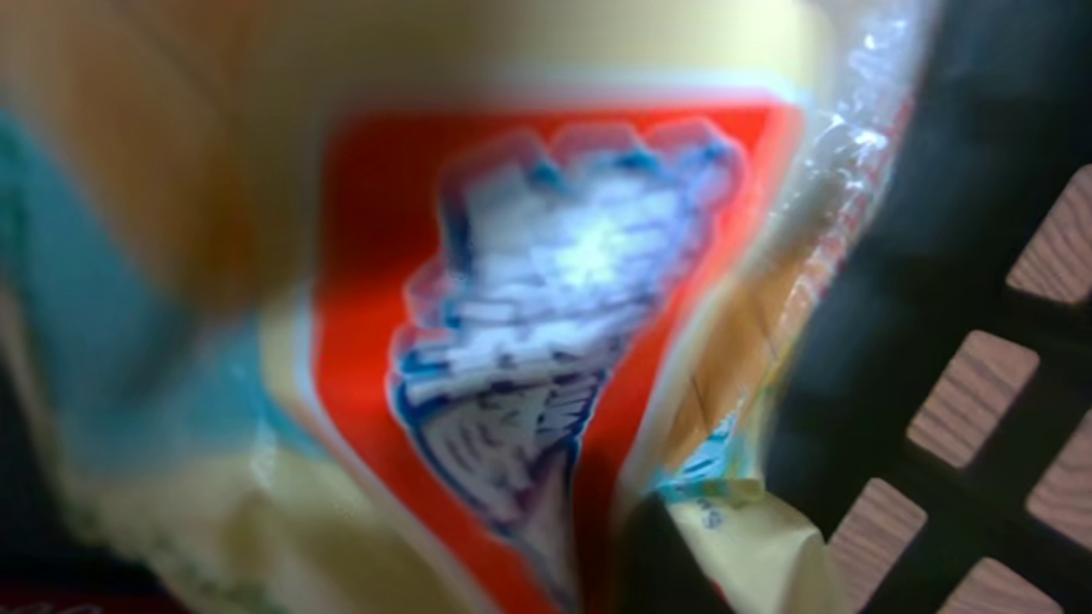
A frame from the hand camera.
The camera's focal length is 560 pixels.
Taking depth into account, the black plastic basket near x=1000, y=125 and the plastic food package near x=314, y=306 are 5.6 inches apart.
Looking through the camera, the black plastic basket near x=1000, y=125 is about 4.4 inches away.
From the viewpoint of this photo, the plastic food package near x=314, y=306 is 4.2 inches away.
